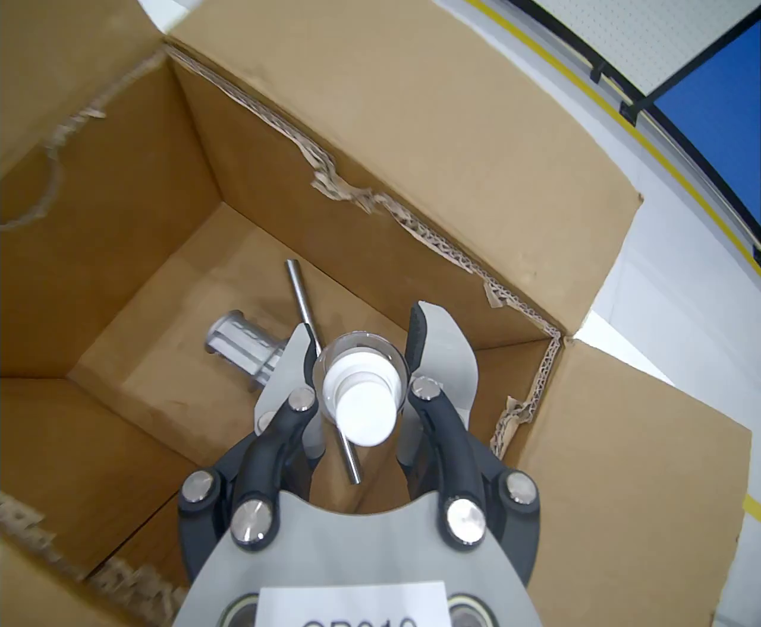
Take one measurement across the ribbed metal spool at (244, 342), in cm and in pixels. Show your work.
Actual size ≈ 3.8 cm
Edges: (232, 364), (256, 324)
Size in the image = √((256 - 232)² + (364 - 324)²) = 47 px
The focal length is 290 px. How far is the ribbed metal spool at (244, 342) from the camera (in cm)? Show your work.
Depth = focal length · actual size / size in the image = 290 · 3.8 / 47 = 23.4 cm
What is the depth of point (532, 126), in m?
0.187
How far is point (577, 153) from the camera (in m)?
0.193
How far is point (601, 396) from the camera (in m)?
0.168
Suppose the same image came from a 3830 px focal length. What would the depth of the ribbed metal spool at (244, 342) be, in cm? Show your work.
Depth = focal length · actual size / size in the image = 3830 · 3.8 / 47 = 309.7 cm
